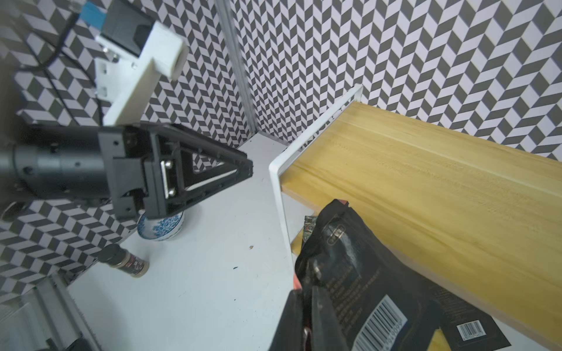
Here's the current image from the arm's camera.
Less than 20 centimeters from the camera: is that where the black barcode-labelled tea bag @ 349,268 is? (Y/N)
Y
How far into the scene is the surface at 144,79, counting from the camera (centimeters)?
15.3 centimeters
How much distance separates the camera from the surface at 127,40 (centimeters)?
14.7 centimeters
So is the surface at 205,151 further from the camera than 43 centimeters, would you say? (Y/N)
N
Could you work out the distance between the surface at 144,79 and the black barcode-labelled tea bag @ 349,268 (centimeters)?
19.4 centimeters
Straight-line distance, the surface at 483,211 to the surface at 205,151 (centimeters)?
25.6 centimeters
